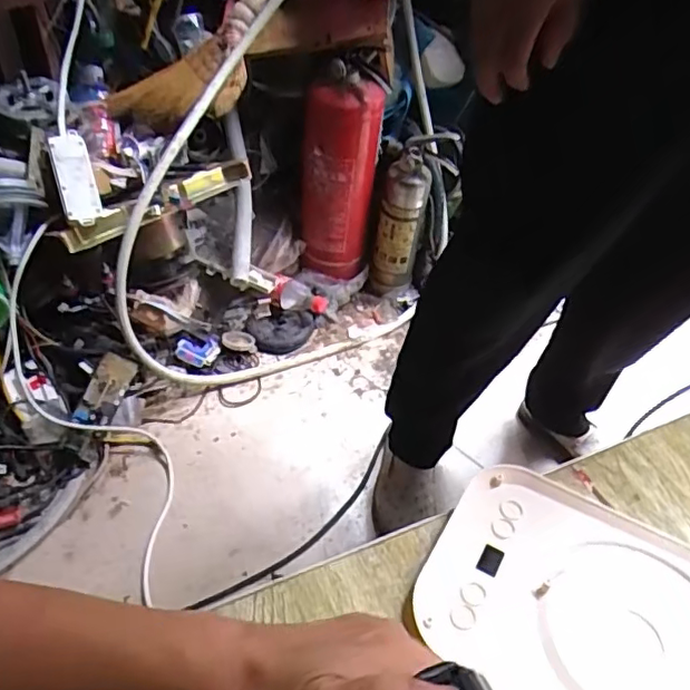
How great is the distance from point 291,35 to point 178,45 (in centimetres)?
29.4

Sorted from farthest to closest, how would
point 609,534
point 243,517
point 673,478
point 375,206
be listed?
1. point 375,206
2. point 243,517
3. point 673,478
4. point 609,534

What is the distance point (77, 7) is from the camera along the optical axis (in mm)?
1012

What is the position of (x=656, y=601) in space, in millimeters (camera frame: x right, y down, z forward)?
(214, 177, 432)

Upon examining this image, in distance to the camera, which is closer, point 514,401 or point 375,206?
point 514,401

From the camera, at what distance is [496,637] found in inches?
15.94

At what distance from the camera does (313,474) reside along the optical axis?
3.393ft

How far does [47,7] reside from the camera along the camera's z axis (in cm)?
94.6

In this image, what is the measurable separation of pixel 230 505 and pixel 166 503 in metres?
0.10

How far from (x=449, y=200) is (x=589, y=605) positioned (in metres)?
1.02

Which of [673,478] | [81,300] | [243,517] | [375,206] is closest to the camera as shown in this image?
[673,478]

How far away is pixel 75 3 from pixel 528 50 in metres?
0.84

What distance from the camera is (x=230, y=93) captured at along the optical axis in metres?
1.04

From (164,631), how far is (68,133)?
87.9 cm

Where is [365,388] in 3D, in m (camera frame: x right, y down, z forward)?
(0.038, 0.082, 1.187)

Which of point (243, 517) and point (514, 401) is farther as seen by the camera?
point (514, 401)

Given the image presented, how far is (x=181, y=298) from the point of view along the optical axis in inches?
45.84

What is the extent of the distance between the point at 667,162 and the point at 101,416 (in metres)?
0.86

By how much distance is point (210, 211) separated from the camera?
119.4 cm

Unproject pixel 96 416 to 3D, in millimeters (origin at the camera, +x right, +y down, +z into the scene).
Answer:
(-398, 114, 998)

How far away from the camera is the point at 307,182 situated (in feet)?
3.94

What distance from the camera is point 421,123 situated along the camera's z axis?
130.9 cm

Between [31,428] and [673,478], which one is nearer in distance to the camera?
[673,478]
